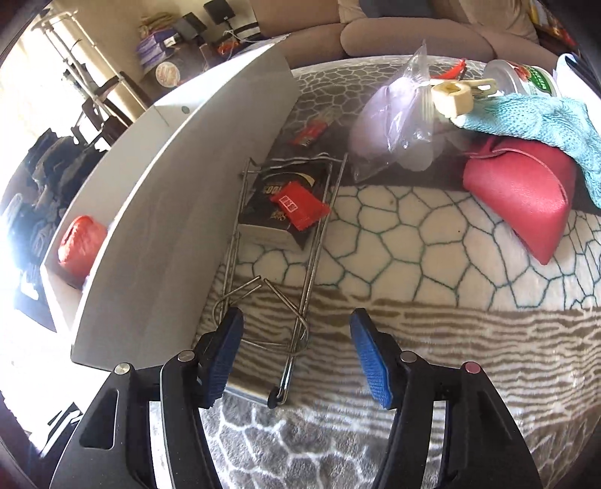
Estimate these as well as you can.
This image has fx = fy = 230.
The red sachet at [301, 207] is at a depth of 15.1cm.
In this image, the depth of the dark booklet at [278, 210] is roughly 16.2cm.
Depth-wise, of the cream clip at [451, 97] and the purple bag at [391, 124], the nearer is the cream clip.
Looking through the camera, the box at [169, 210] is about 13.9cm away.
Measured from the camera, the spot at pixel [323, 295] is 15.0cm away.
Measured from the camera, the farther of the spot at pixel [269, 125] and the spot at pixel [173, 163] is the spot at pixel [269, 125].
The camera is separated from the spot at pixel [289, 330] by 14.6cm.
